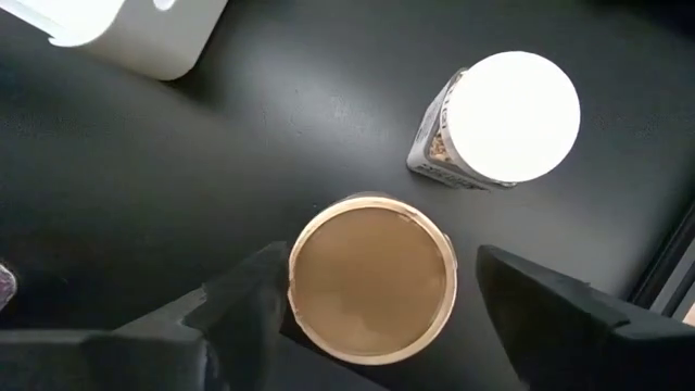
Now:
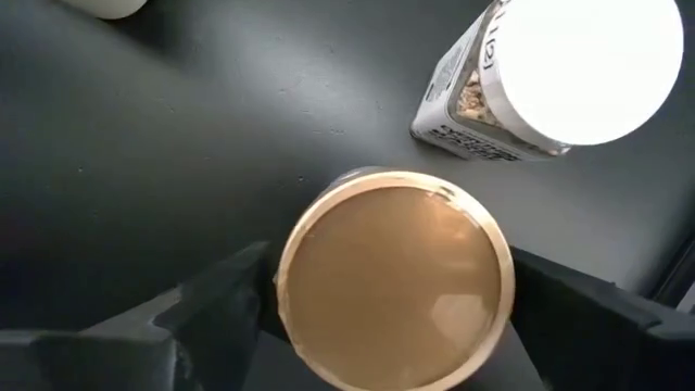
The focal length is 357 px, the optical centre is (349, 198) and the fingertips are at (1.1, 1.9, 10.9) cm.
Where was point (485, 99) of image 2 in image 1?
[445, 148]
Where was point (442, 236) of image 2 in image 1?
[404, 245]
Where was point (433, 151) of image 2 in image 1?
[426, 181]
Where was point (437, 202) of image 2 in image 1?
[402, 220]
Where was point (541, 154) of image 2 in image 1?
[498, 186]
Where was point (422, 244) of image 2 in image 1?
[391, 251]
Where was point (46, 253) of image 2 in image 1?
[102, 266]
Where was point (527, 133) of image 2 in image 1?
[474, 173]
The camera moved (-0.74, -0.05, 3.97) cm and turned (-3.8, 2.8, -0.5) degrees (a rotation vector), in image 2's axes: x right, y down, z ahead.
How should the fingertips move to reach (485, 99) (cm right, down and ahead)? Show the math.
Match in image 1: (445, 148)
Lens distortion: small
With the camera's turn undone = (445, 148) rotated by (3.8, -2.8, 0.5) degrees = (428, 125)
Disparity in x = 428 − 485 = -57 px
Pixels from centre = 428 − 349 = 79 px
Depth = (focal length × move right − pixels from centre × move ahead) / disparity = (357 × (-0.74) − 79 × 3.97) / (-57) = (-264.18 − 313.63) / (-57) = -577.81 / (-57) = 10.1 cm
Right of the camera = (x − centre x) × depth / focal length = (485 − 349) × 10.1 / 357 = 3.8 cm
Down from the camera = (y − centre y) × depth / focal length = (99 − 198) × 10.1 / 357 = -2.8 cm
From the fingertips = (right, down, depth) − fingertips = (3.8, -2.8, 10.1) − (1.1, 1.9, 10.9) = (2.7, -4.7, -0.8) cm
Between the fingers? no
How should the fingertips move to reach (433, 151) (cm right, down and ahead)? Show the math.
Match in image 1: (426, 181)
Lens distortion: small
With the camera's turn undone = (426, 181) rotated by (3.8, -2.8, 0.5) degrees = (409, 158)
Disparity in x = 409 − 433 = -24 px
Pixels from centre = 409 − 349 = 60 px
Depth = (focal length × move right − pixels from centre × move ahead) / disparity = (357 × (-0.74) − 60 × 3.97) / (-24) = (-264.18 − 238.2) / (-24) = -502.38 / (-24) = 20.9 cm
Right of the camera = (x − centre x) × depth / focal length = (433 − 349) × 20.9 / 357 = 4.9 cm
Down from the camera = (y − centre y) × depth / focal length = (151 − 198) × 20.9 / 357 = -2.8 cm
From the fingertips = (right, down, depth) − fingertips = (4.9, -2.8, 20.9) − (1.1, 1.9, 10.9) = (3.8, -4.7, 10.0) cm
Between the fingers? no
